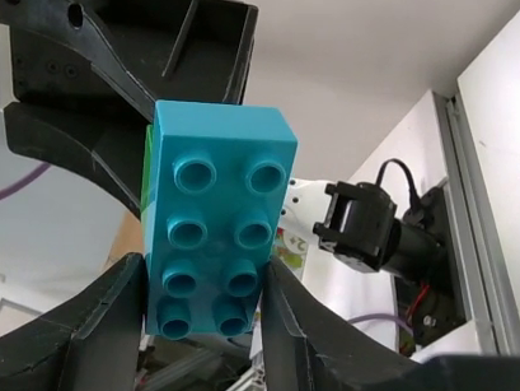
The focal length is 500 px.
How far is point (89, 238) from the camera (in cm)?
322.6
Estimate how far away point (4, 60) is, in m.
0.223
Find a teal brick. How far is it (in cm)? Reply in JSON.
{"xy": [218, 223], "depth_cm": 11.9}
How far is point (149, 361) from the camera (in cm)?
310.3
